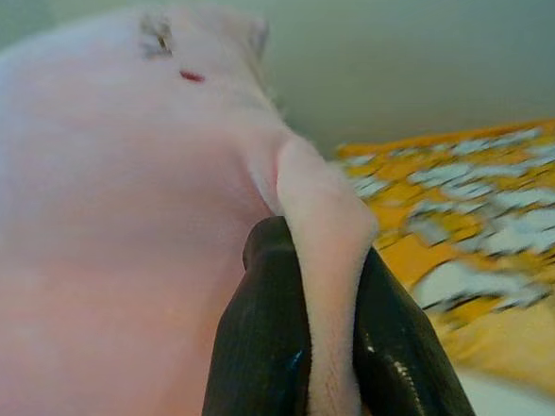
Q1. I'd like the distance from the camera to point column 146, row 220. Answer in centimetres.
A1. 10.9 centimetres

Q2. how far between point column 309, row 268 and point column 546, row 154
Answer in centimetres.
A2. 93.3 centimetres

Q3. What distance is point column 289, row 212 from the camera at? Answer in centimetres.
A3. 8.1 centimetres

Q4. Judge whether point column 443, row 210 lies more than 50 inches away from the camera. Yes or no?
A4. no

